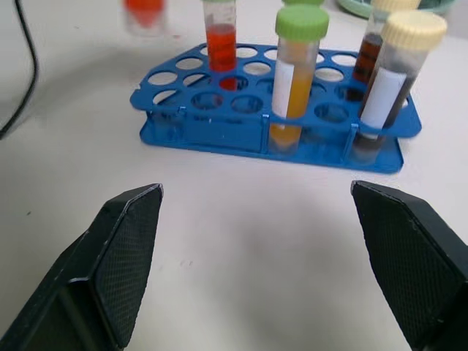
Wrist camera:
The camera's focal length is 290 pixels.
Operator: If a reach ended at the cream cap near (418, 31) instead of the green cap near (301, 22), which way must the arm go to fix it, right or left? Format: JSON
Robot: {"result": "left"}
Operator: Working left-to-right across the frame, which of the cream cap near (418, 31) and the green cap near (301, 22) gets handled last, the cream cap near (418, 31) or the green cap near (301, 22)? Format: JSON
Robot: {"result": "the cream cap"}
